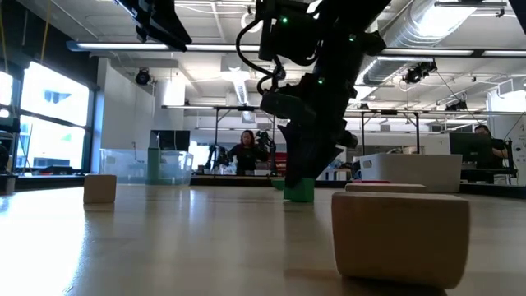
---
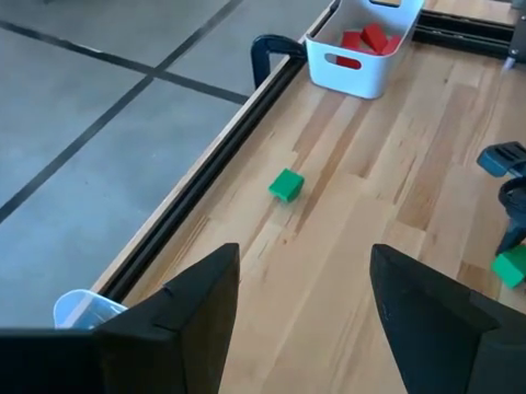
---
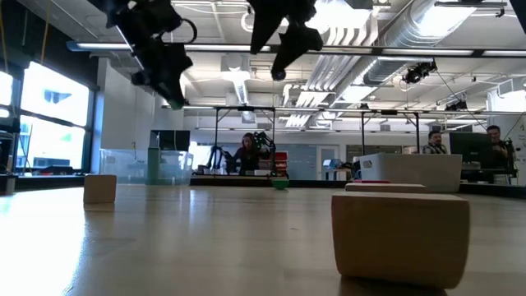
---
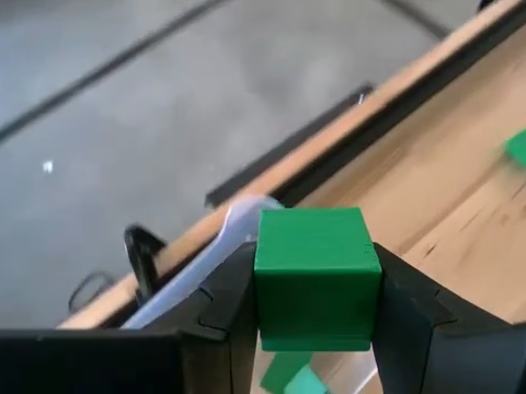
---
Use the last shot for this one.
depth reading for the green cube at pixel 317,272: 0.084 meters
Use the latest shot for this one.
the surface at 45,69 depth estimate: 1.708 meters
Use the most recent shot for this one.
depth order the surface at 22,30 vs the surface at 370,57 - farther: The surface at 22,30
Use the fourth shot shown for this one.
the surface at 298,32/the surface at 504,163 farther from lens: The surface at 298,32
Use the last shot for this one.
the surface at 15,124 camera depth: 1.597 meters
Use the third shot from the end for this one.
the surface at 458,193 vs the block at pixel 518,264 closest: The block at pixel 518,264
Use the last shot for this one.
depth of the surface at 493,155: 0.327 meters
